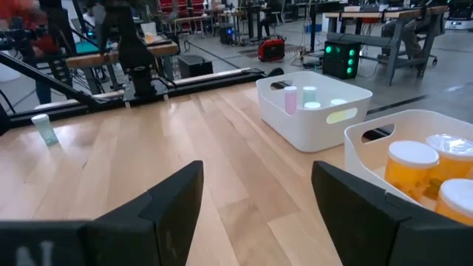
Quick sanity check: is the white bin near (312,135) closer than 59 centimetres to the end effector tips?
yes
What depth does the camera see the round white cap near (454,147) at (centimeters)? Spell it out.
twenty-six centimetres
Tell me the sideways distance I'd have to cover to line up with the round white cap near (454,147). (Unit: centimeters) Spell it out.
right: twenty-three centimetres
